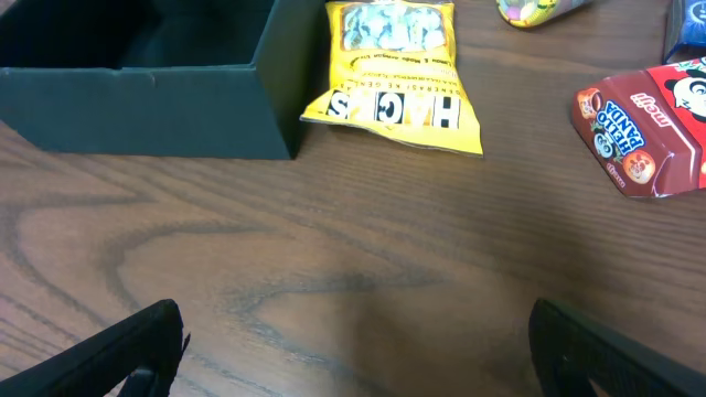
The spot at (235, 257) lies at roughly 211mm from the camera.
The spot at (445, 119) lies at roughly 223mm from the camera.
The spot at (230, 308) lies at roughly 196mm from the camera.
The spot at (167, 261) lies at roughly 215mm from the camera.
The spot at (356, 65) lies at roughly 243mm from the camera.
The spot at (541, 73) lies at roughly 266mm from the camera.
